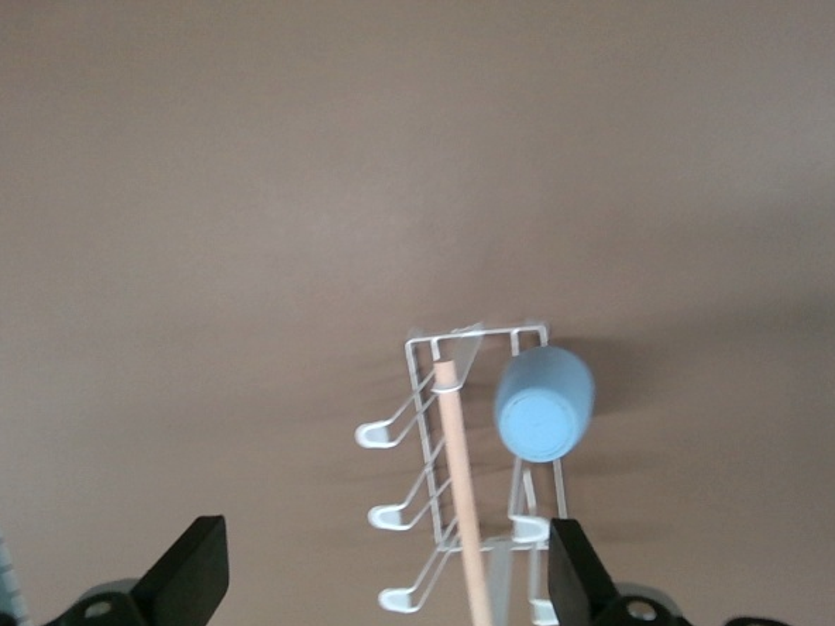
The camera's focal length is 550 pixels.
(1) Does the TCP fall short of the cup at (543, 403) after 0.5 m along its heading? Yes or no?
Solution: no
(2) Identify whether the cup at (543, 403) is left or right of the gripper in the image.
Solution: Right, that's it.
